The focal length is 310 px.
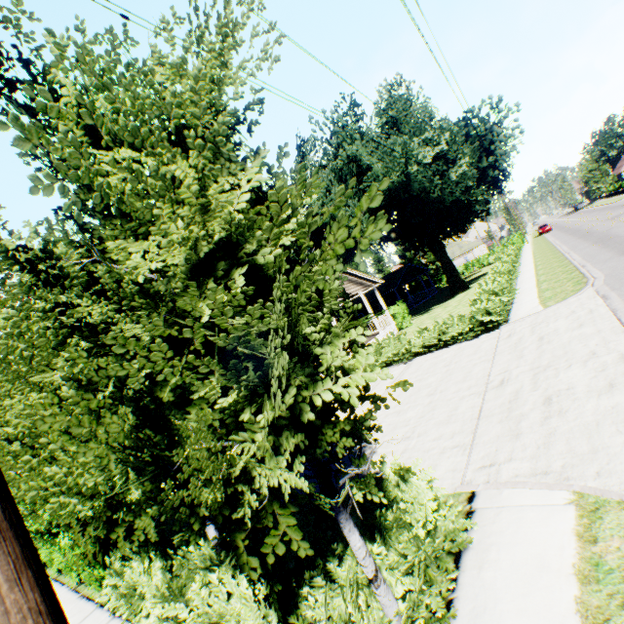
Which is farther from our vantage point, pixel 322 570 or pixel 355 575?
pixel 322 570

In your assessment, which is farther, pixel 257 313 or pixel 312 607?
pixel 312 607

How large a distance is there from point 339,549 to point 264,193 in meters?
4.44

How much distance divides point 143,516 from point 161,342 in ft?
7.45

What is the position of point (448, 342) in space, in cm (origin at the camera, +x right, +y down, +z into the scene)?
(625, 141, 1434)

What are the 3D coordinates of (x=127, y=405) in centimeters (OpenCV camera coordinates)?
(-149, 75, 252)

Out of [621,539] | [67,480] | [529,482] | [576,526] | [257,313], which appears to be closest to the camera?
[257,313]

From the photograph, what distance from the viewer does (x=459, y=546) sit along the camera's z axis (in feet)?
13.0

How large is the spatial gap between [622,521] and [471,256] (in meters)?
80.6

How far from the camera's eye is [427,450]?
7000 millimetres

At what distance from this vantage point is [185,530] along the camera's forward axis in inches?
121

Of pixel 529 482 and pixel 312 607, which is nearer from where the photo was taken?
pixel 312 607

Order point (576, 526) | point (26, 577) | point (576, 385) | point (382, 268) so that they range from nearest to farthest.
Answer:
1. point (26, 577)
2. point (576, 526)
3. point (576, 385)
4. point (382, 268)

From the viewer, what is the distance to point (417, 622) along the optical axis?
3.22m

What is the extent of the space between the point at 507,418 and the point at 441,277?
51.1 meters

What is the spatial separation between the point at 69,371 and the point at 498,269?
26.2 m

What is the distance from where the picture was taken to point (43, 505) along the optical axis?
538cm

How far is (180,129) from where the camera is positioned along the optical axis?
9.17ft

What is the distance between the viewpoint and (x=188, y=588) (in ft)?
16.0

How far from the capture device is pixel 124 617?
20.5ft

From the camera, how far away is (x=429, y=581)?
3.76 m

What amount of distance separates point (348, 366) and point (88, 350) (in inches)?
94.7

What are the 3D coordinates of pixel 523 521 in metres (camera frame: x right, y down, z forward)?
(2.77, 2.74, 4.09)
